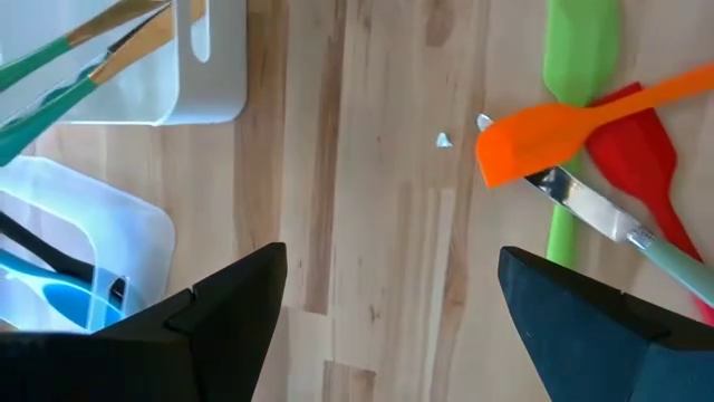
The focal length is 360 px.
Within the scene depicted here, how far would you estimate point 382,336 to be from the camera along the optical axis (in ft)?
0.918

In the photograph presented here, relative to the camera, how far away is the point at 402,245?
265 millimetres

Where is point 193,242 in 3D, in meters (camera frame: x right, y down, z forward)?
(-0.146, 0.034, 0.316)

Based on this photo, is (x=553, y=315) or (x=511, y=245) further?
(x=511, y=245)

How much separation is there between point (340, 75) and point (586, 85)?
6.15 inches

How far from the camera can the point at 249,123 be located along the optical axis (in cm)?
28.3

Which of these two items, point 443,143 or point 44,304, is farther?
point 44,304

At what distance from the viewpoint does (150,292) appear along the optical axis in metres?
0.331

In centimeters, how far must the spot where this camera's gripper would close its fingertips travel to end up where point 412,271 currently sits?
16.2

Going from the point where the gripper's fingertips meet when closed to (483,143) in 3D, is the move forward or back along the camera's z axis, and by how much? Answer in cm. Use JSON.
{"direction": "forward", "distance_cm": 11.5}

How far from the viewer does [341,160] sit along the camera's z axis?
10.51 inches

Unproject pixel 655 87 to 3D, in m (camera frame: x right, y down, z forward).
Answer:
(0.167, -0.066, 0.201)

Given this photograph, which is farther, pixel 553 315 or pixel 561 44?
pixel 561 44

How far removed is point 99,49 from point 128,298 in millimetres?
190

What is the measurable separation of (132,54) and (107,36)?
0.068 ft

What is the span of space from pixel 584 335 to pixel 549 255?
0.180 metres

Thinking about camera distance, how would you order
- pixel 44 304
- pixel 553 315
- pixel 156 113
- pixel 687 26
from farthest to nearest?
pixel 44 304
pixel 156 113
pixel 687 26
pixel 553 315

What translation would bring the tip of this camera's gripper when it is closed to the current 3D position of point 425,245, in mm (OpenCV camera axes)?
(37, 10, 150)

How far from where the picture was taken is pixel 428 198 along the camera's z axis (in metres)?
0.254

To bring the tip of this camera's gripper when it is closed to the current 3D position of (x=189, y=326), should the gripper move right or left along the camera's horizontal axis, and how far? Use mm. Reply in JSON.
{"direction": "left", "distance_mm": 40}

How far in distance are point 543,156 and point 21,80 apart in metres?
0.360

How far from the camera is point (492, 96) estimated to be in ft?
0.763

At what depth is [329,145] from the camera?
268 mm

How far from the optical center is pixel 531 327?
9.0 cm

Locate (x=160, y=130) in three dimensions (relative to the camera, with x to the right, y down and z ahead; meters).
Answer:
(-0.171, -0.063, 0.307)

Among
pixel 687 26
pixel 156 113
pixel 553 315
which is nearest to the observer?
pixel 553 315

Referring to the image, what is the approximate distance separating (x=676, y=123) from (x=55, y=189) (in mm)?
502
